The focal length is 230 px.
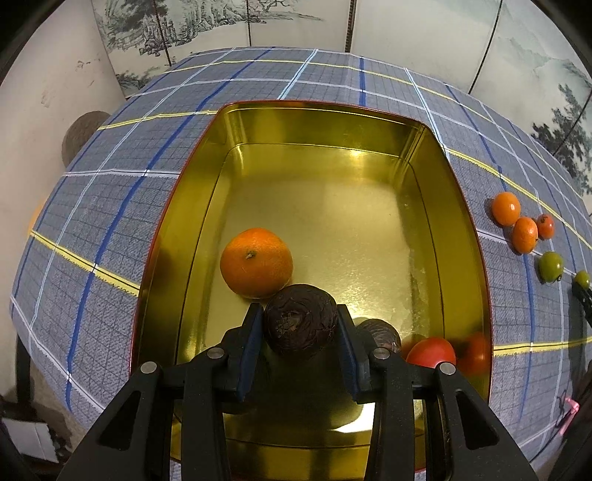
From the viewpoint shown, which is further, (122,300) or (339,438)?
(122,300)

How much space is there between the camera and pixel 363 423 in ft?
0.340

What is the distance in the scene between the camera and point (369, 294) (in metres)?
0.139

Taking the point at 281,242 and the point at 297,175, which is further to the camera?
the point at 297,175

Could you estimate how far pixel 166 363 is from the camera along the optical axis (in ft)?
0.342

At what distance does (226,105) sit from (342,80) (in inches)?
9.09

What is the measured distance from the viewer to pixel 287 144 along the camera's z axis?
0.631ft

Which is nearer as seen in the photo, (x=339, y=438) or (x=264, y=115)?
(x=339, y=438)

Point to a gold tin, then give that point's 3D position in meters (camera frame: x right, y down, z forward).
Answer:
(333, 122), at (0.031, -0.108, 0.168)

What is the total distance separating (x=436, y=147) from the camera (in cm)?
13.9

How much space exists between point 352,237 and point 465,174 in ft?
0.577

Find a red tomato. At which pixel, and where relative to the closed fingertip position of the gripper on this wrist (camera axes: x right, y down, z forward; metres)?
[431,352], offset (0.073, 0.020, -0.031)

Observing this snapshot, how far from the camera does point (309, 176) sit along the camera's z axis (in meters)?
0.179

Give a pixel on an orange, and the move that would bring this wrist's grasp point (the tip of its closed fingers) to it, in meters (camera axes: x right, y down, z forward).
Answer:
(256, 262), offset (-0.020, -0.029, -0.017)

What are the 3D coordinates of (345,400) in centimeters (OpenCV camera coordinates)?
(2.9, 8.9, 11.1)

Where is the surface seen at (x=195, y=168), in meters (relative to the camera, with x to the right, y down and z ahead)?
(-0.066, -0.054, 0.132)

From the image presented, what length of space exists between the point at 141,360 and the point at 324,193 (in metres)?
0.164

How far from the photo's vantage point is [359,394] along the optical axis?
0.063 m

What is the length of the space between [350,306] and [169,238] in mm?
115

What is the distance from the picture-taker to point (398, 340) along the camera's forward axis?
4.23 inches
